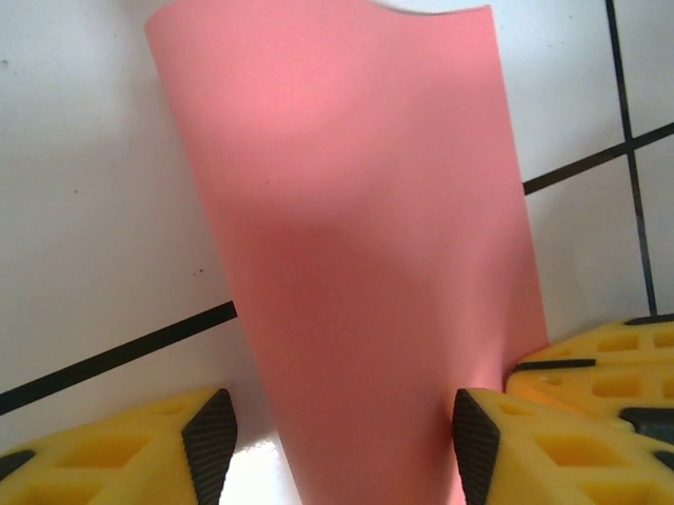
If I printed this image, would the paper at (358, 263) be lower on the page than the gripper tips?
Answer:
No
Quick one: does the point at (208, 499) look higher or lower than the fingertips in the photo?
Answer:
Lower
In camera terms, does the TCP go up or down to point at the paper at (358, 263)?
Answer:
up
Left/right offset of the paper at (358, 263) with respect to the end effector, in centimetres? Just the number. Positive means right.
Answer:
0.4
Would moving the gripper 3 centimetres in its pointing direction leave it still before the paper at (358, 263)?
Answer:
No
